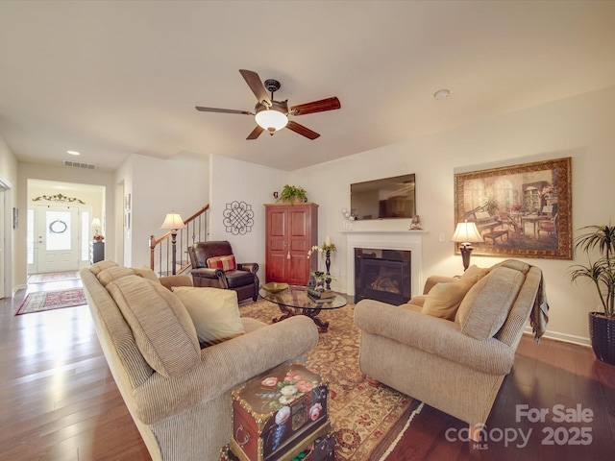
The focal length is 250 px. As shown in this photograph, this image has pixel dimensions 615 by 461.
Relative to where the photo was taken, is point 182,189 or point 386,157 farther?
point 182,189

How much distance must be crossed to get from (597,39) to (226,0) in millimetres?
2757

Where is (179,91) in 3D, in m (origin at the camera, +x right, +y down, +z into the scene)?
(-1.32, -1.43, 2.54)

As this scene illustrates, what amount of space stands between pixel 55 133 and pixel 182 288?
13.4 ft

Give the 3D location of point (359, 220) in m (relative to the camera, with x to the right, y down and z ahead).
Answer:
(0.97, -0.19, 4.55)

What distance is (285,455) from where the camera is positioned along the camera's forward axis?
103 centimetres

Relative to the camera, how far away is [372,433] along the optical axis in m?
1.52

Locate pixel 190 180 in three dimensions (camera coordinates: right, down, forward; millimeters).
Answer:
(-2686, -1161, 5676)

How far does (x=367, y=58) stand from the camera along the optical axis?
2.07 m

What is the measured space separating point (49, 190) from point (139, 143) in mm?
5839

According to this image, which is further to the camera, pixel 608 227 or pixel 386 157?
pixel 386 157

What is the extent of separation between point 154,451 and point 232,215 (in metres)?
4.32

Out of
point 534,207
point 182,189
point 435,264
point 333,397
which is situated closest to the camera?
point 333,397

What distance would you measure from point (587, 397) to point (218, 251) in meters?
4.66

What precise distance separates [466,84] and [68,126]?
4.99 meters

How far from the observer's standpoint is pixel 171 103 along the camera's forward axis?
278cm

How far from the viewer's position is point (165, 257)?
207 inches

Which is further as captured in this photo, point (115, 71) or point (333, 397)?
point (115, 71)

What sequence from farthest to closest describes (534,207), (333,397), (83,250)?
(83,250), (534,207), (333,397)

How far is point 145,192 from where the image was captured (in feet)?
16.1

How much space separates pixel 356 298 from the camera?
4516 mm

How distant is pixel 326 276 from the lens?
3137 millimetres

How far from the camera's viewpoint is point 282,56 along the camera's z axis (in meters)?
2.04
